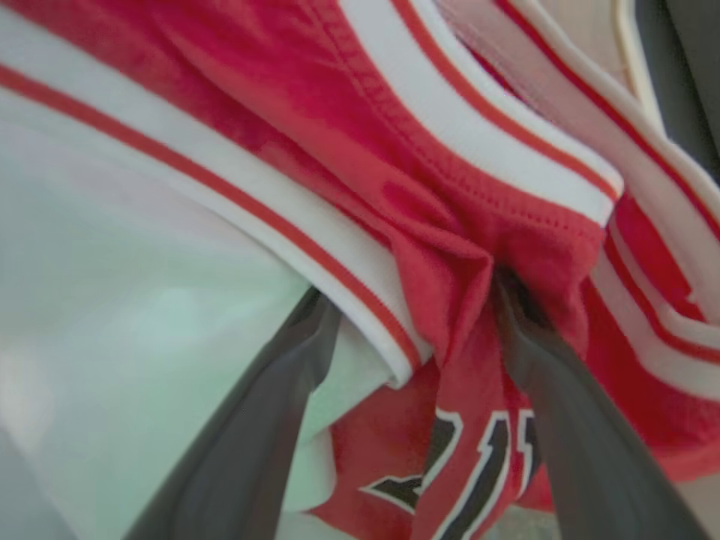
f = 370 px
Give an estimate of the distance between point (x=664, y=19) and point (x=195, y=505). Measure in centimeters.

38.5

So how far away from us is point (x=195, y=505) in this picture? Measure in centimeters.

5.7

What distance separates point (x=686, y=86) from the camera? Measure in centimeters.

24.6

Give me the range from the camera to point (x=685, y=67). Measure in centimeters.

24.0

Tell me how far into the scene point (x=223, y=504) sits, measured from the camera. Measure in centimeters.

5.8

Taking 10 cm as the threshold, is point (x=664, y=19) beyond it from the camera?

Yes.

